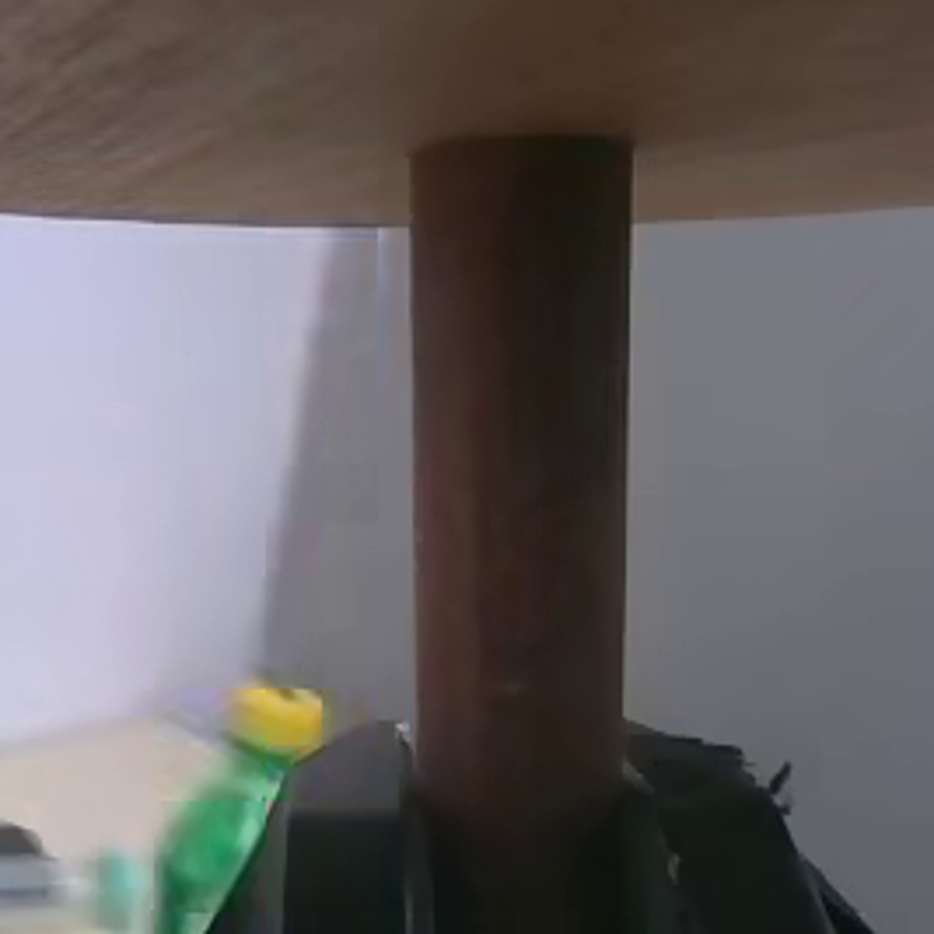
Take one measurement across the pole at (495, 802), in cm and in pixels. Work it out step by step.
Physical size ≈ 1.1 cm
Edges: (425, 802), (610, 802)
Apparent size = 610 - 425 = 185 px
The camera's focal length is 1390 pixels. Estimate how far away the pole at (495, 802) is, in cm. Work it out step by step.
Distance = focal length * physical size / apparent size = 1390 * 1.1 / 185 = 8.3 cm
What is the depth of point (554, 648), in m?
0.08
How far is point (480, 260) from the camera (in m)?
0.08
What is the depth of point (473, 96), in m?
0.07
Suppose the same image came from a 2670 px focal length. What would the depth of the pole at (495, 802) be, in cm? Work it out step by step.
Distance = focal length * physical size / apparent size = 2670 * 1.1 / 185 = 15.9 cm
